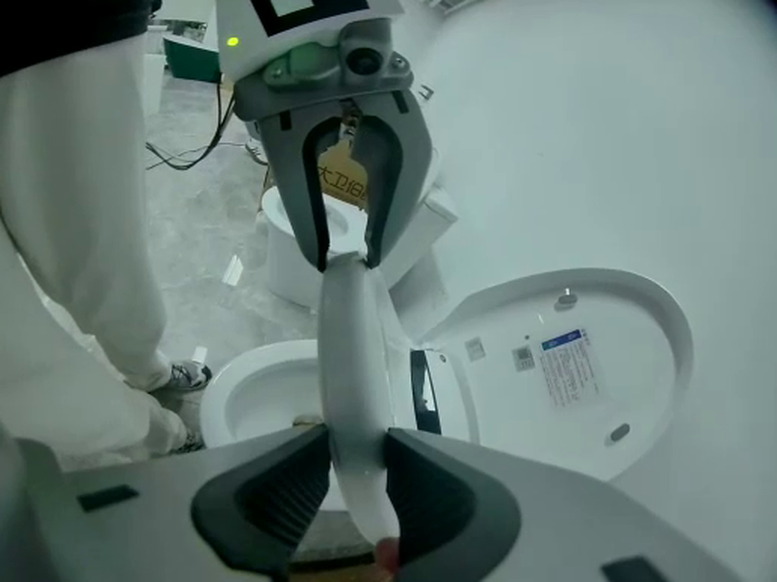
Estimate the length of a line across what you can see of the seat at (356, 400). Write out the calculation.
True size ≈ 3.5 cm
Endpoints: (323, 403), (390, 398)
Size in the image = √((390 − 323)² + (403 − 398)²) = 67 px
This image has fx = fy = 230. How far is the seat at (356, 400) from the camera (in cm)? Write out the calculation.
Distance = focal length × true size ÷ size in the image = 230 × 3.5 ÷ 67 = 12.0 cm
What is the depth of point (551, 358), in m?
0.366
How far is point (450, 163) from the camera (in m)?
1.011
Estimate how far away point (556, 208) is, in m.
0.488
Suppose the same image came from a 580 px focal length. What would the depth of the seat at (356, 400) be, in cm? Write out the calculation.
Distance = focal length × true size ÷ size in the image = 580 × 3.5 ÷ 67 = 30.3 cm
